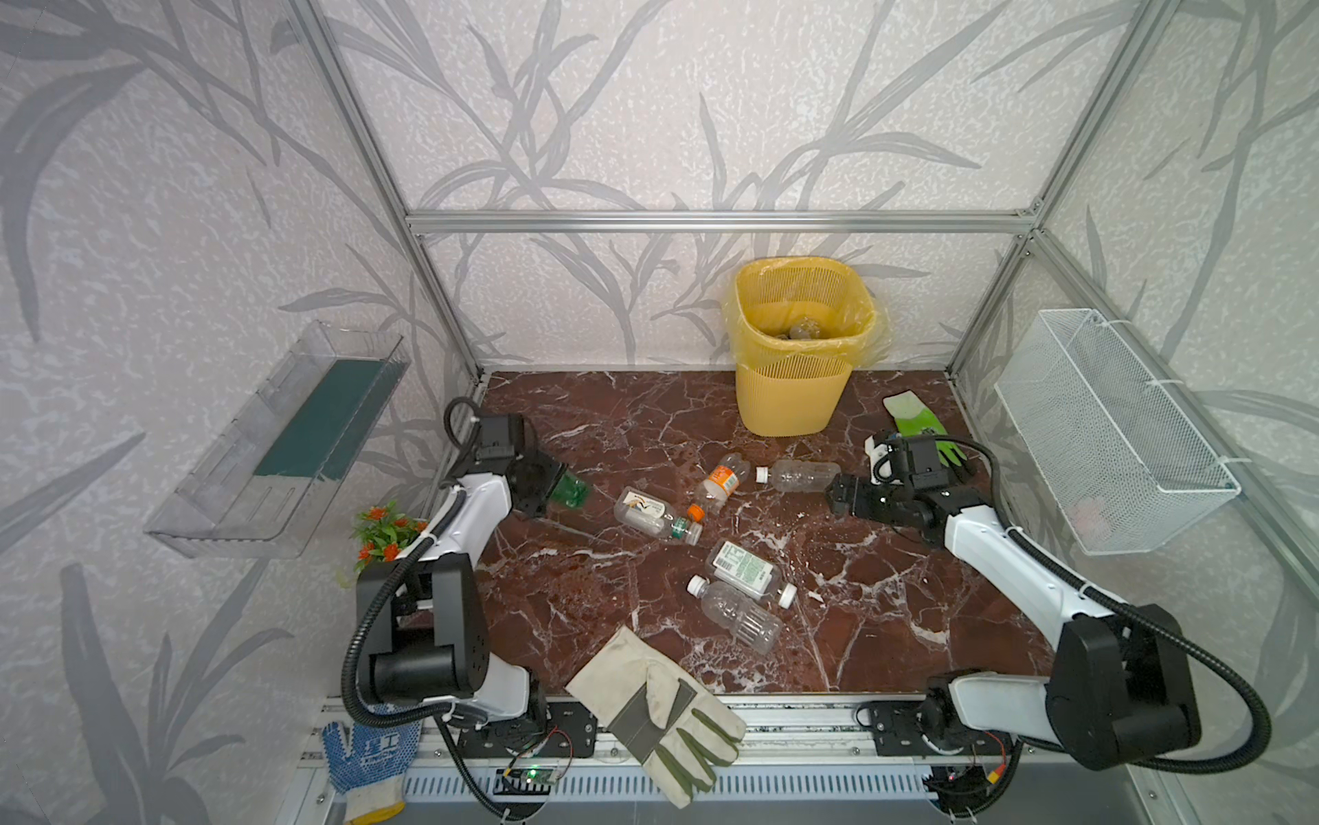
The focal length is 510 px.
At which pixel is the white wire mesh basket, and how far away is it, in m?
(1123, 467), 0.652 m
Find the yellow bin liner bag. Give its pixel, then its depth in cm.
(776, 306), 109.7 cm
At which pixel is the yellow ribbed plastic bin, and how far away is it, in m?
(804, 327), 1.081 m
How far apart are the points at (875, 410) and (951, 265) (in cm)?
34.6
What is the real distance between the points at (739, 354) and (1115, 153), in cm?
68.5
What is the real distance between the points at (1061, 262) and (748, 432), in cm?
65.4
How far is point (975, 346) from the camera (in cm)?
119.5
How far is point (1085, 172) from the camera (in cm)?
88.0
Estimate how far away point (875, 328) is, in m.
0.90
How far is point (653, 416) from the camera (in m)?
1.16
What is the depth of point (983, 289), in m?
1.12
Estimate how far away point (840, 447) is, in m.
1.09
